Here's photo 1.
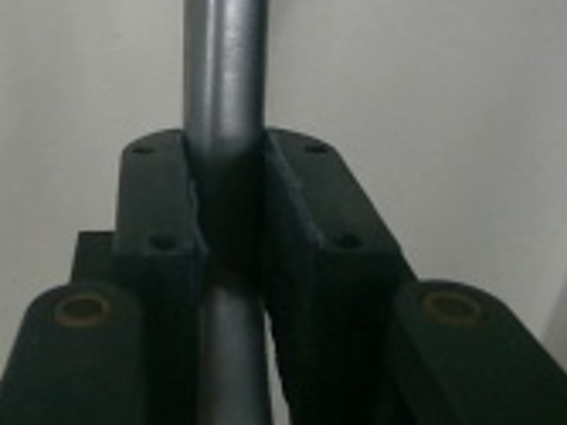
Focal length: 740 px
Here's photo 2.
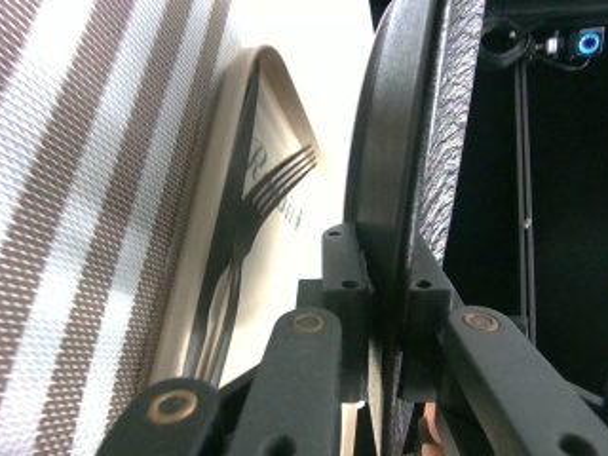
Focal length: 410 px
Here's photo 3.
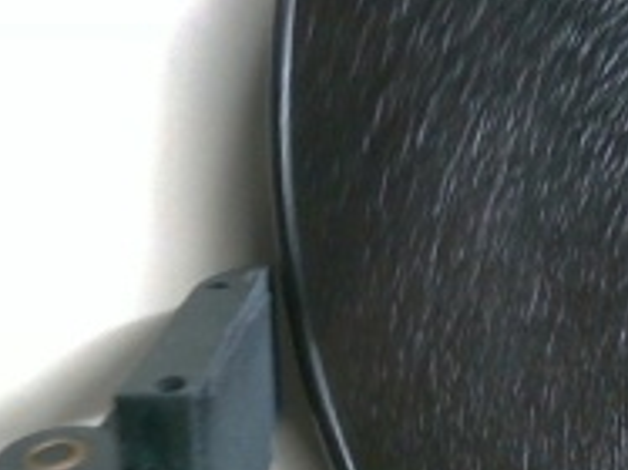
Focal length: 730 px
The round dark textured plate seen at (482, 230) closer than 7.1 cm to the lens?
No
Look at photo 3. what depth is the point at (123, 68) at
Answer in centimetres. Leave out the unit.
11.1
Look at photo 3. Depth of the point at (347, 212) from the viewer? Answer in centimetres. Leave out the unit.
11.2
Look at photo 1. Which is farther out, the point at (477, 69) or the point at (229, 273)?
point at (477, 69)
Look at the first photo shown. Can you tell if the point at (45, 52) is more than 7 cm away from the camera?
Yes
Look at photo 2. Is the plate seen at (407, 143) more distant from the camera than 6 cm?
Yes
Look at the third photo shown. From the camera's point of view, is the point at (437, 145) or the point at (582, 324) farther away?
point at (582, 324)
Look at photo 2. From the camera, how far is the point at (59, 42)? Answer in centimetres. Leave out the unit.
10.6
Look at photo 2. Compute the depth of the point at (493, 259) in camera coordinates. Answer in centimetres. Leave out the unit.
114.2
